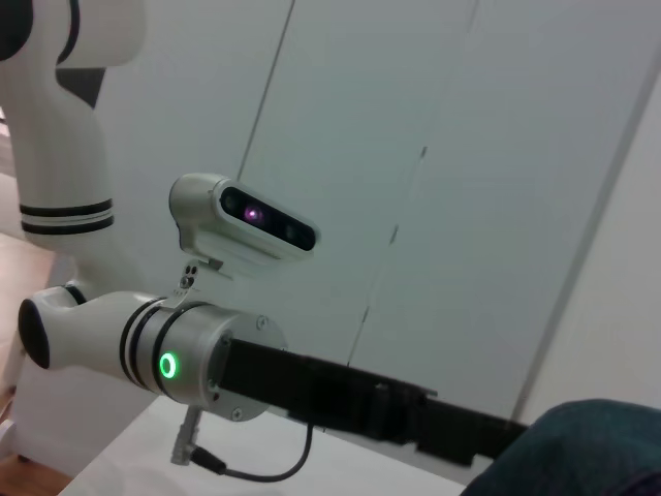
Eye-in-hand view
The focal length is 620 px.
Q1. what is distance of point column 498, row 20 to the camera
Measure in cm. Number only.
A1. 121.2

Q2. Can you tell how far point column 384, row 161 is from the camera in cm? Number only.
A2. 127.8

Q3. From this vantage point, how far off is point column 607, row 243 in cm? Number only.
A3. 114.2

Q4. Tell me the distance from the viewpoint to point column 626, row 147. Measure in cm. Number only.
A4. 119.0

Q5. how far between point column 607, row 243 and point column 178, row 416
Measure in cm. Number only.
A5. 84.8

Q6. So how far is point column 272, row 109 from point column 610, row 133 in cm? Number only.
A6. 66.8

